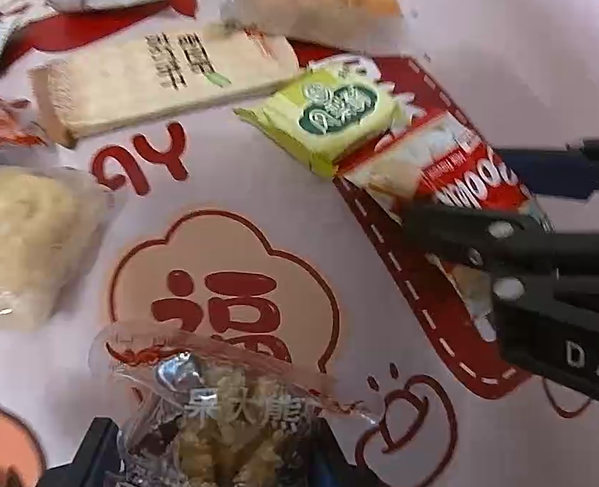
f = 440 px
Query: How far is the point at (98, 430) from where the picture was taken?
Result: Depth: 0.089 meters.
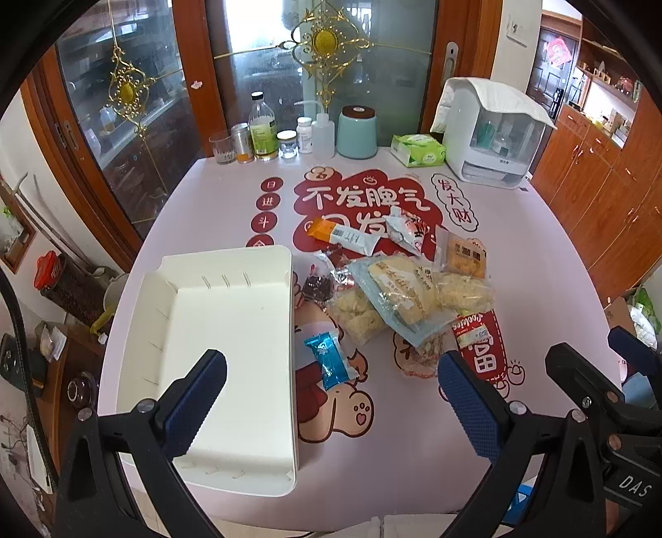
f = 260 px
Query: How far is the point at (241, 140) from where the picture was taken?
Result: Depth: 0.592 meters.
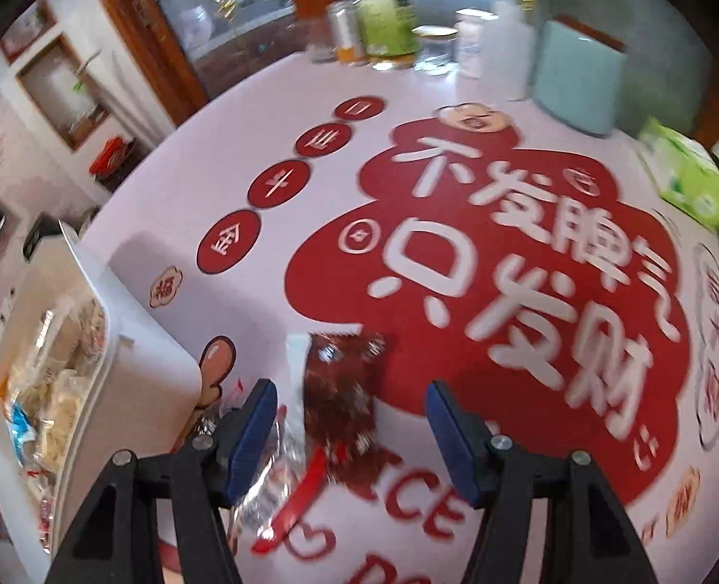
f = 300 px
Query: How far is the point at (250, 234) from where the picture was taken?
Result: Depth: 0.216 meters.
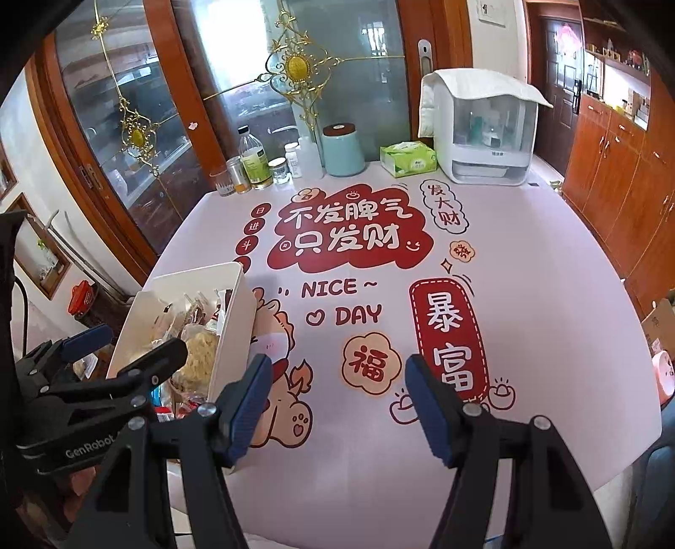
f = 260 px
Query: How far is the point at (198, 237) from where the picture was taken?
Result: Depth: 0.617 meters.
